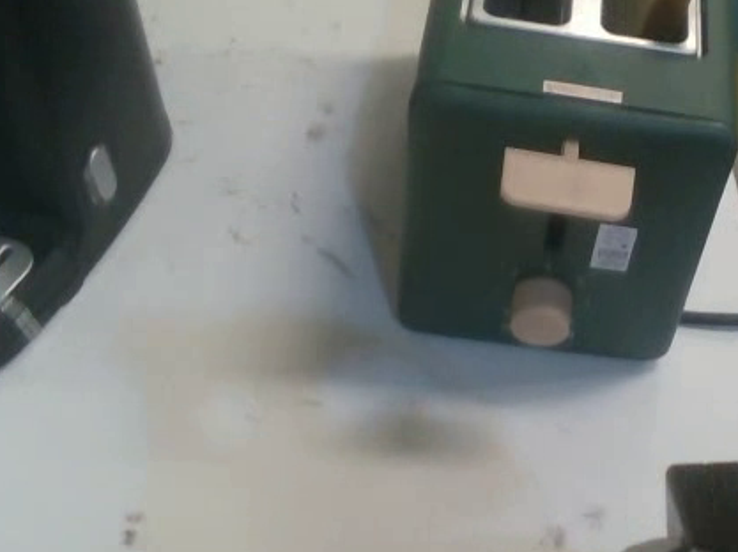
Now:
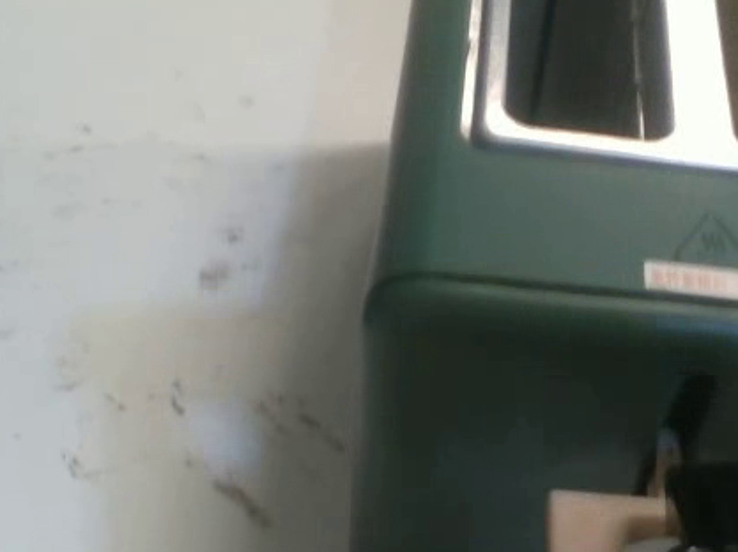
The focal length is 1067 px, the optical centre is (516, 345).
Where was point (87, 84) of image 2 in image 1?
[230, 11]
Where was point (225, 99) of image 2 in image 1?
[321, 24]
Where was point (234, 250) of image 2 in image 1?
[329, 118]
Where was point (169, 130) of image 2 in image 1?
[284, 42]
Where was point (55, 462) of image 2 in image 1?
[224, 233]
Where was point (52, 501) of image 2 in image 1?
[224, 253]
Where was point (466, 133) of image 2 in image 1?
[463, 18]
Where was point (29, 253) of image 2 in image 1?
[200, 116]
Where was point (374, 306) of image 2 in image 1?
[414, 98]
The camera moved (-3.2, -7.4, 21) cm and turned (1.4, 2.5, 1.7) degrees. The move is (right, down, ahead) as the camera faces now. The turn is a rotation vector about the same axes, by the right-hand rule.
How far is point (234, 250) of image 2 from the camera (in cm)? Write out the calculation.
Same point in image 1: (329, 118)
Lens distortion: small
Without the rotation = (329, 118) rotated by (-1.4, -2.5, -1.7) degrees = (275, 150)
Disparity in y = 150 - 250 = -100 px
Pixels from centre = 150 - 345 = -195 px
Depth = (focal length * move down - pixels from centre * move ahead) / disparity = (1067 * (-7.4) - (-195) * 21) / (-100) = (-7895.8 - (-4095)) / (-100) = -3800.8 / (-100) = 38.0 cm
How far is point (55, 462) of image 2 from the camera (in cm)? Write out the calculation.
Same point in image 1: (224, 233)
Lens distortion: small
Without the rotation = (224, 233) rotated by (-1.4, -2.5, -1.7) degrees = (171, 267)
Disparity in y = 267 - 462 = -195 px
Pixels from centre = 267 - 345 = -78 px
Depth = (focal length * move down - pixels from centre * move ahead) / disparity = (1067 * (-7.4) - (-78) * 21) / (-195) = (-7895.8 - (-1638)) / (-195) = -6257.8 / (-195) = 32.1 cm
